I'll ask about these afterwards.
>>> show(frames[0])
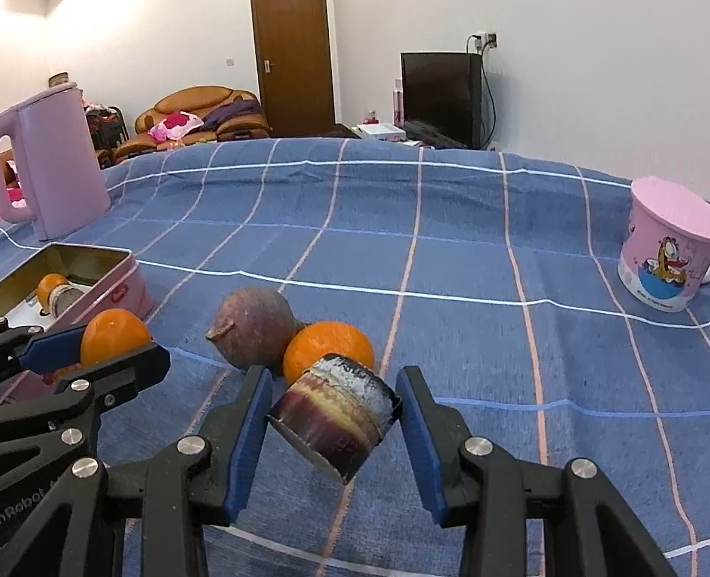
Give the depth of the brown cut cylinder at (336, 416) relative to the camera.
0.10m.

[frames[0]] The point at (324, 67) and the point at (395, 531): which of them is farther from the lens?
The point at (324, 67).

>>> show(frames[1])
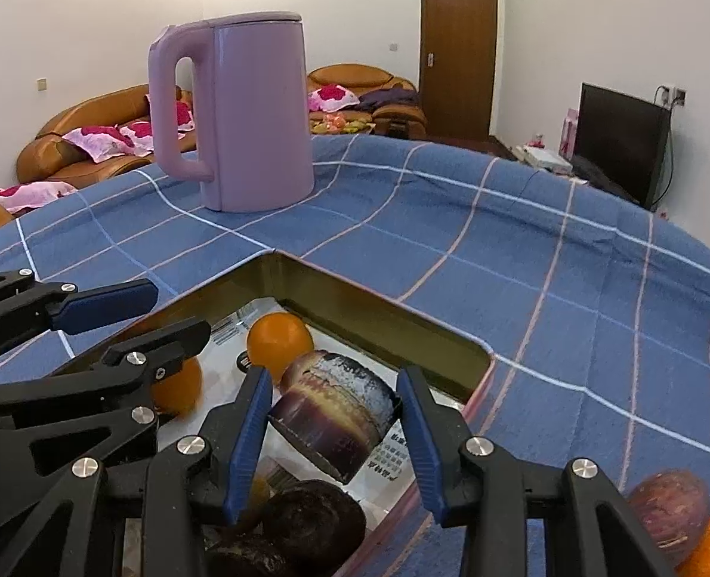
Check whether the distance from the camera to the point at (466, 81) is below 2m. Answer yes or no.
No.

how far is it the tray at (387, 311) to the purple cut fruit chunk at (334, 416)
0.09m.

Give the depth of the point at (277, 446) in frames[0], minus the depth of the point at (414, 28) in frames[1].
-3.13m.

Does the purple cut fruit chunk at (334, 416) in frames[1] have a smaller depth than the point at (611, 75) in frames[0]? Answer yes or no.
Yes.

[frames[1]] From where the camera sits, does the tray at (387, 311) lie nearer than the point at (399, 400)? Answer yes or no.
No.

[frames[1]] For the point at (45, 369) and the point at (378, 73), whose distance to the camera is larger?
The point at (378, 73).

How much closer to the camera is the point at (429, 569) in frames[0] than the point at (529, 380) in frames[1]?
0.08m.

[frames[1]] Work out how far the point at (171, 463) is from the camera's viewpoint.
0.07m.

